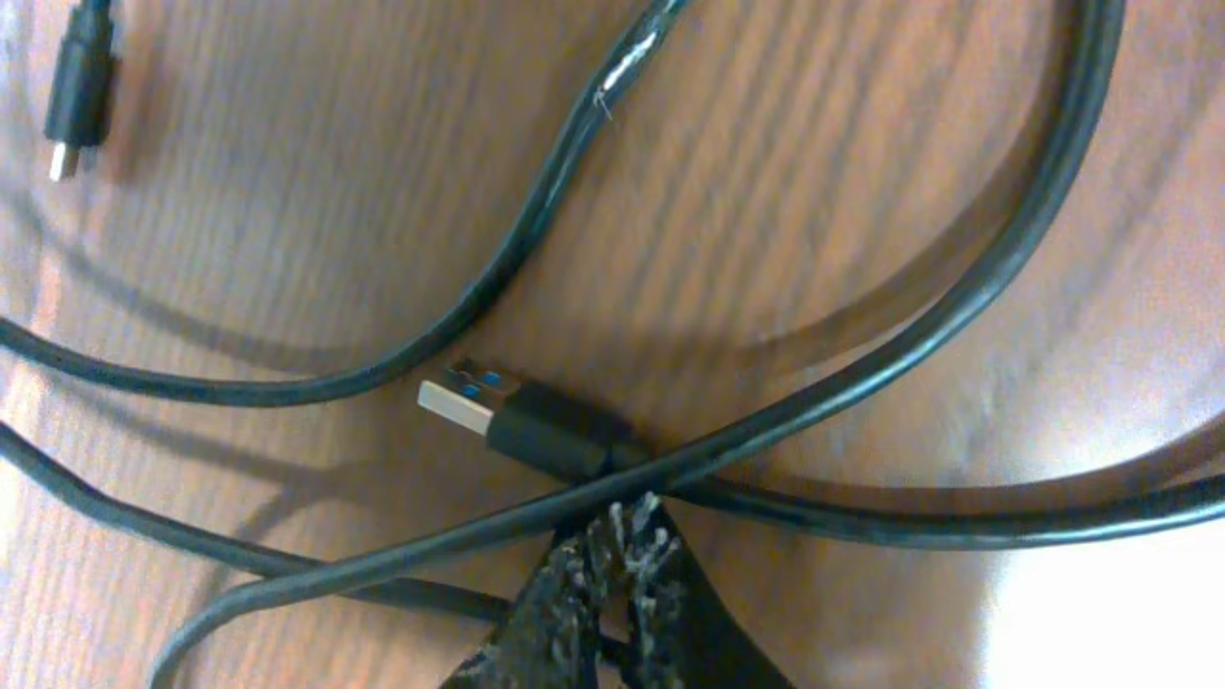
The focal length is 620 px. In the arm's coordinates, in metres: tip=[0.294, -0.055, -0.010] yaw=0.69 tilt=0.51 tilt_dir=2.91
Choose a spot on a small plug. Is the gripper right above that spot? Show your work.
Small plug: pixel (73, 131)
Going straight down, the gripper lands at: (616, 558)
Offset right in the picture ≈ -0.118 m
Offset up in the picture ≈ 0.077 m
Picture right, in the arm's axes = (cos(yaw), sin(yaw)) = (cos(0.69), sin(0.69)) = (0.771, 0.637)
Picture up, in the arm's axes = (-sin(yaw), cos(yaw)) = (-0.637, 0.771)
Move = offset right × picture right + offset up × picture up = -0.118 × (0.771, 0.637) + 0.077 × (-0.637, 0.771) = (-0.140, -0.016) m
New position = tip + move = (0.294, -0.055) + (-0.140, -0.016) = (0.154, -0.071) m
Length of the move = √((-0.140)² + (-0.016)²) = 0.141 m
Lined up (within 0.02 m)? 0.141 ≥ 0.02, so no
